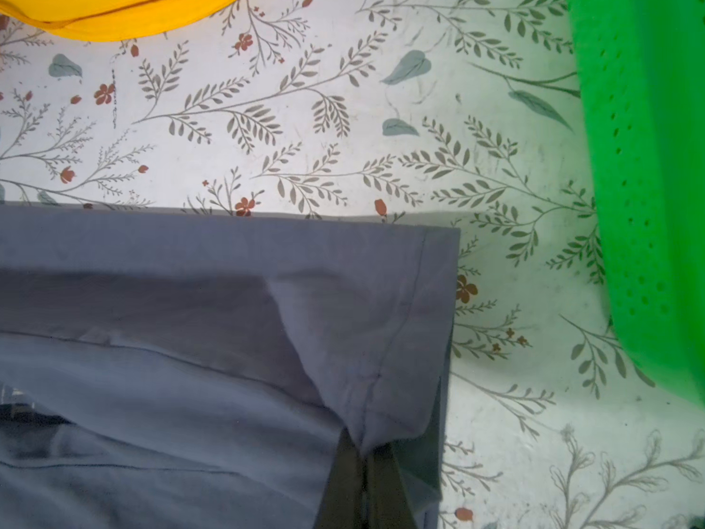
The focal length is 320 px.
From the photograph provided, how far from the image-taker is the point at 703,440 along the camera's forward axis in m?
0.141

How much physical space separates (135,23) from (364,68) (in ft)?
0.573

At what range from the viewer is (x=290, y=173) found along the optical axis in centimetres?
20.1

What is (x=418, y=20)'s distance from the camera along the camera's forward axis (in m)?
0.205

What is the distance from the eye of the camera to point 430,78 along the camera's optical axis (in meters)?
0.197

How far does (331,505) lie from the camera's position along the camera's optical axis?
6.5 cm

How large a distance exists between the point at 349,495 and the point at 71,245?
9.42 inches

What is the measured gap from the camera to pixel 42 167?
0.235 m

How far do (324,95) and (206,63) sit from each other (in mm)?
91

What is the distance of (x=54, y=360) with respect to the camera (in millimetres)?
183

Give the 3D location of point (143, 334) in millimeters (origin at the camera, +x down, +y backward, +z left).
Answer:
(36, -182, 115)

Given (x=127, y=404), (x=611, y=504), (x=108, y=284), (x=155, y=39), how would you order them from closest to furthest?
(x=611, y=504) → (x=127, y=404) → (x=108, y=284) → (x=155, y=39)

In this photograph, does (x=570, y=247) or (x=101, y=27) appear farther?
(x=101, y=27)

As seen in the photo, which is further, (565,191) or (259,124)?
(259,124)

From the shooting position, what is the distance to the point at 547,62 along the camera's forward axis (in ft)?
0.607

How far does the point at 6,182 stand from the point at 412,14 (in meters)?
0.304

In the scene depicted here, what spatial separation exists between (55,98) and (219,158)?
0.477 feet

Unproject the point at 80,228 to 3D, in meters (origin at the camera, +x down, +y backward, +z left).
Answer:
(-0.022, -0.213, 0.175)

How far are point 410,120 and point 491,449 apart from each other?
0.578 ft

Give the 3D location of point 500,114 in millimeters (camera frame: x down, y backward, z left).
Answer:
(-83, -185, -88)

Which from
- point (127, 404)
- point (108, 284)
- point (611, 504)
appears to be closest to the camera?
point (611, 504)

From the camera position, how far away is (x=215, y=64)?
22.6cm

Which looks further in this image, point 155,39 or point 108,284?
point 155,39
